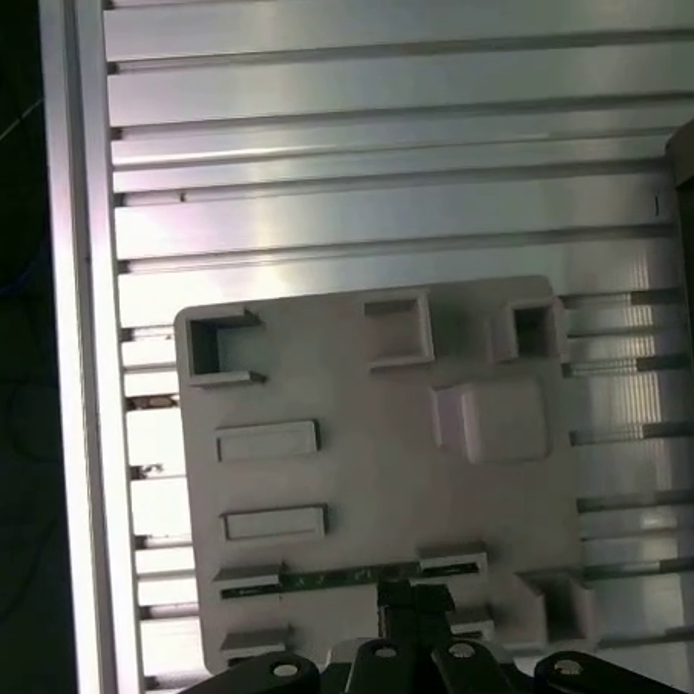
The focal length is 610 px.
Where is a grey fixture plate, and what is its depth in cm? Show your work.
Position in the image: (345, 385)
Opposite edges: (189, 496), (575, 460)
Apparent span = sqrt((575 - 189)^2 + (496 - 460)^2) = 388 px
Physical span: about 21.9 cm
Depth = focal length * physical span / apparent span = 610 * 21.9 / 388 = 34.4 cm
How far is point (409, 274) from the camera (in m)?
0.354
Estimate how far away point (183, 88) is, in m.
0.356
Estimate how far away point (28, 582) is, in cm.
113.4
